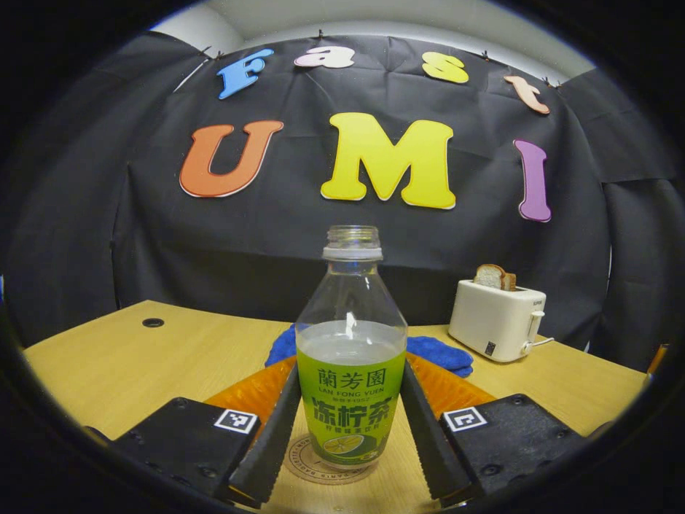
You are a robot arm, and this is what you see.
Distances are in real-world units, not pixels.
d(the spot at (522, 297), the spot at (399, 154)) - 0.444 m
range the spot at (160, 252) to the spot at (176, 133) - 0.440 m
the spot at (459, 271) camera distance - 0.508 m
closer: the spot at (304, 298) or the spot at (522, 297) - the spot at (522, 297)
the spot at (160, 252) depth estimate - 0.493 m
the spot at (176, 133) camera range - 0.501 m
the spot at (401, 225) depth estimate - 0.503 m
